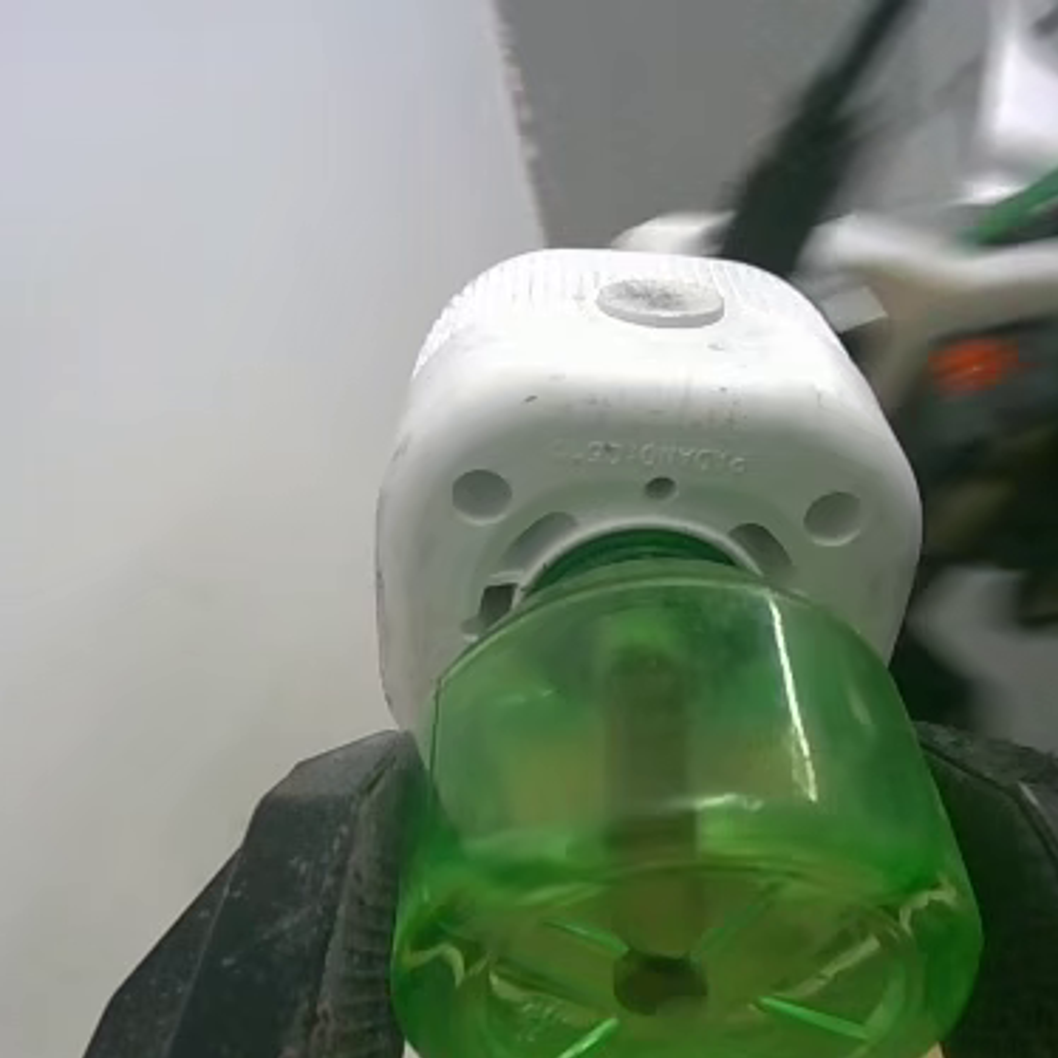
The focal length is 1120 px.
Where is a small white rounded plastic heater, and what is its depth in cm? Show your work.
Position in the image: (637, 456)
Opposite edges: (376, 513), (886, 424)
Size in the image = √((886 - 376)² + (513 - 424)²) = 518 px
Actual size ≈ 4.7 cm
Depth = focal length · actual size / size in the image = 1120 · 4.7 / 518 = 10.2 cm
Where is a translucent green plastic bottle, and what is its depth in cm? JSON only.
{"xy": [677, 852], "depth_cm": 7.0}
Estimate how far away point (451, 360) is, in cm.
10.3
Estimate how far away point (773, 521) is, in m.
0.100
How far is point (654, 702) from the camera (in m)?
0.079
